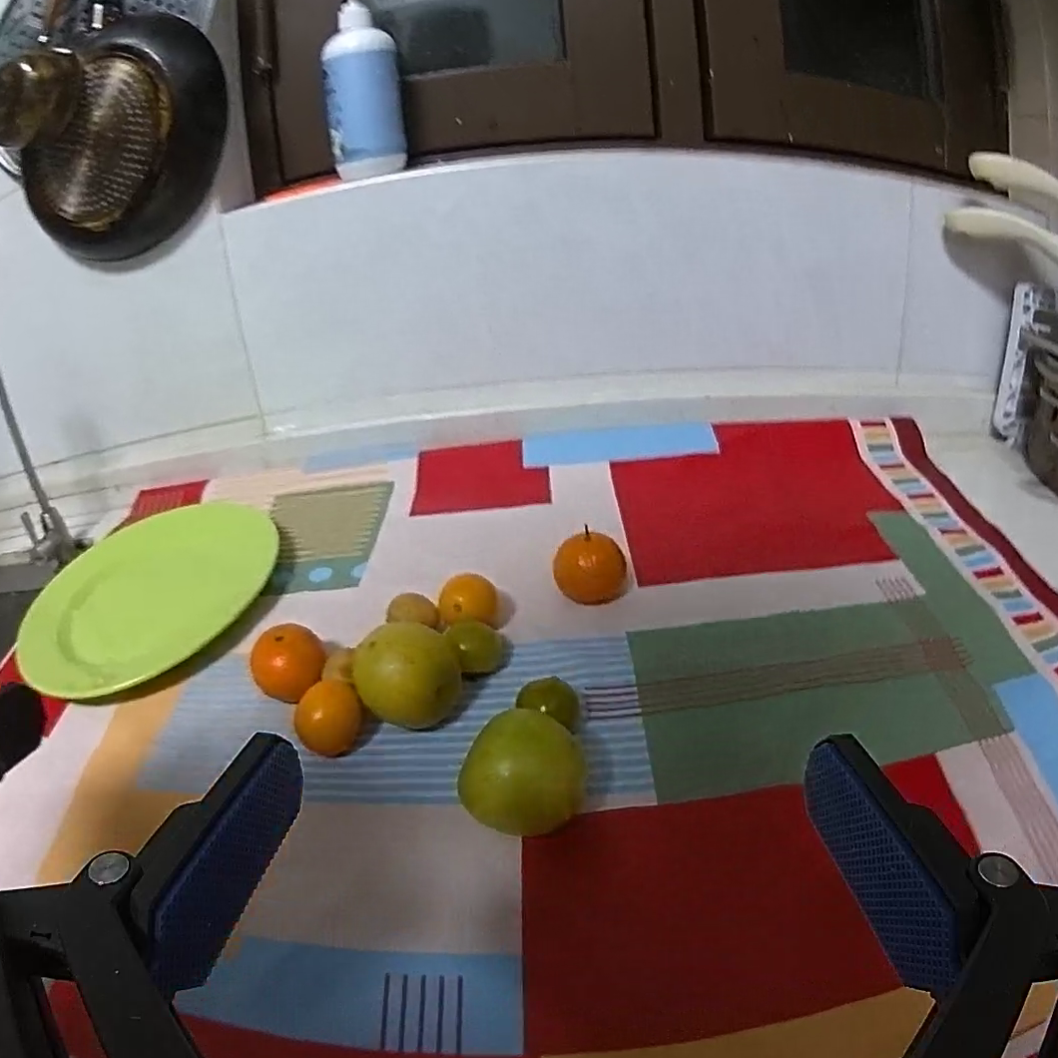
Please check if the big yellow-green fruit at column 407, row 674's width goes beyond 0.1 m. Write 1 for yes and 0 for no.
0
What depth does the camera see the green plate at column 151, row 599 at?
approximately 0.370 m
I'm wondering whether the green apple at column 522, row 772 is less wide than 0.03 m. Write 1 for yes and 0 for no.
0
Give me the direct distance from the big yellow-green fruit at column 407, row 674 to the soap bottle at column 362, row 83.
approximately 0.433 m
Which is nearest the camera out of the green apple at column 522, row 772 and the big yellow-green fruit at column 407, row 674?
the green apple
